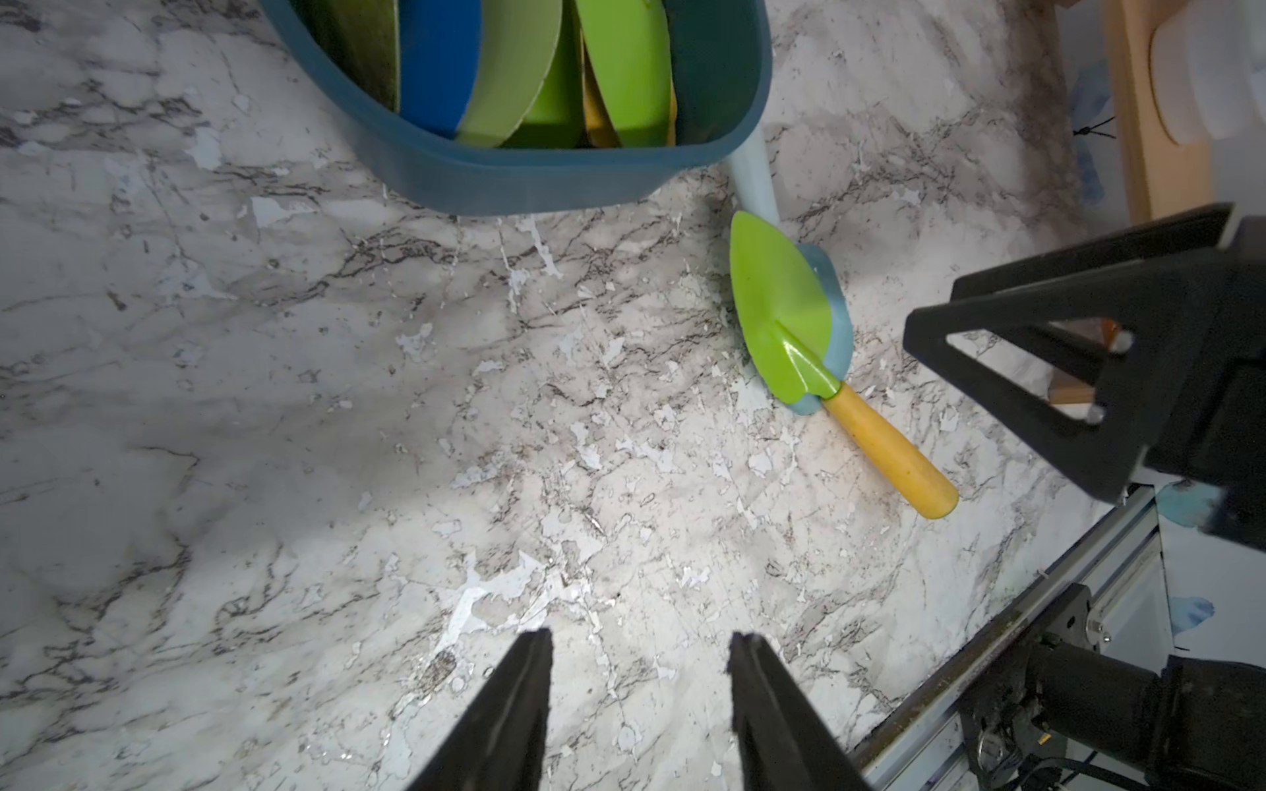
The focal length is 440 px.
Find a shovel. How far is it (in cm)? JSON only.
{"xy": [788, 300], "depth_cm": 22.5}
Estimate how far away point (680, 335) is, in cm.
23.0
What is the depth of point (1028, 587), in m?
0.385
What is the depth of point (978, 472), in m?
0.355
